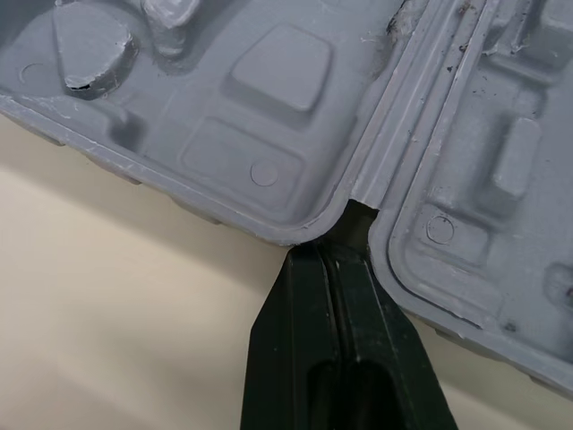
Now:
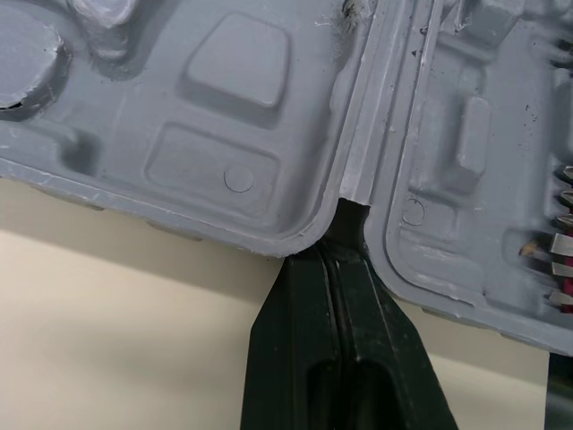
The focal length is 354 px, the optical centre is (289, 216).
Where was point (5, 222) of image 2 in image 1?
[60, 185]
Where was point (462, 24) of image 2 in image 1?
[519, 46]
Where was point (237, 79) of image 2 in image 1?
[277, 82]
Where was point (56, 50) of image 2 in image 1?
[125, 45]
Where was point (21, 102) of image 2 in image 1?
[89, 84]
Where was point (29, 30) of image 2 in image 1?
[107, 28]
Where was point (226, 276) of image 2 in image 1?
[237, 263]
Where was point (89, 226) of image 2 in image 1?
[126, 198]
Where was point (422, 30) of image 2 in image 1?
[461, 48]
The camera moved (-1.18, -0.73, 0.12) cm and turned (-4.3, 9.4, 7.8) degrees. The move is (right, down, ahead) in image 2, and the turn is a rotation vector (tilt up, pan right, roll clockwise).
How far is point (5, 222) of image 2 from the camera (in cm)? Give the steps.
Same point in image 1: (60, 185)
Lens distortion: small
With the camera's turn undone = (60, 185) rotated by (4.3, -9.4, -7.8) degrees = (-39, 192)
Shift in x = -39 - 5 = -44 px
Pixels from centre = -39 - 289 = -328 px
Depth = (focal length * move right - pixels from centre * move ahead) / shift = (354 * (-1.18) - (-328) * 0.12) / (-44) = (-417.72 - (-39.36)) / (-44) = -378.36 / (-44) = 8.6 cm
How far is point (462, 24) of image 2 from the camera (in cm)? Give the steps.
Same point in image 1: (519, 46)
Lens distortion: small
With the camera's turn undone = (519, 46) rotated by (4.3, -9.4, -7.8) degrees = (426, 3)
Shift in x = 426 - 462 = -36 px
Pixels from centre = 426 - 289 = 137 px
Depth = (focal length * move right - pixels from centre * move ahead) / shift = (354 * (-1.18) - 137 * 0.12) / (-36) = (-417.72 - 16.44) / (-36) = -434.16 / (-36) = 12.1 cm
